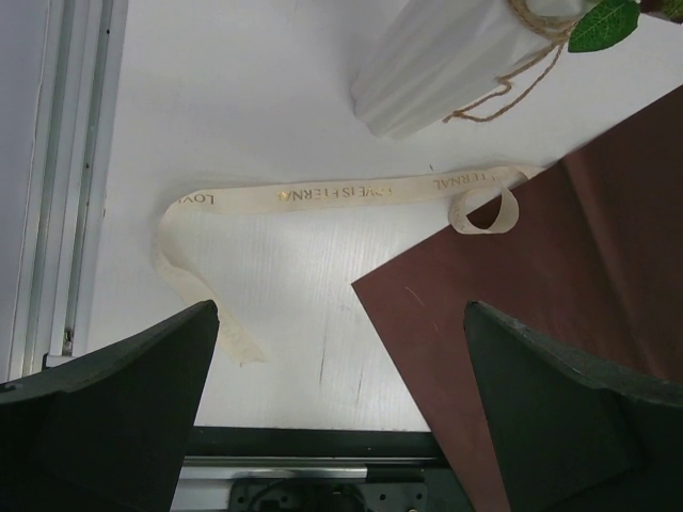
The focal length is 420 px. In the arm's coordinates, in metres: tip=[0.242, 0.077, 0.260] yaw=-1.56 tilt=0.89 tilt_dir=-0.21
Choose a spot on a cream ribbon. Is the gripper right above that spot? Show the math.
Cream ribbon: at (485, 184)
Going straight down, the gripper lands at: (273, 275)
Offset right in the picture ≈ 0.214 m
Offset up in the picture ≈ 0.092 m
Picture right, in the arm's axes = (cos(yaw), sin(yaw)) = (cos(-1.56), sin(-1.56)) = (0.011, -1.000)
Picture up, in the arm's axes = (-sin(yaw), cos(yaw)) = (1.000, 0.011)
Move = offset right · picture right + offset up · picture up = 0.214 · (0.011, -1.000) + 0.092 · (1.000, 0.011) = (0.094, -0.213) m
Target = tip + move = (0.242, 0.077) + (0.094, -0.213) = (0.336, -0.136) m
Distance to move = √(0.094² + (-0.213)²) = 0.233 m
Lined up (within 0.02 m)? 0.233 ≥ 0.02, so no
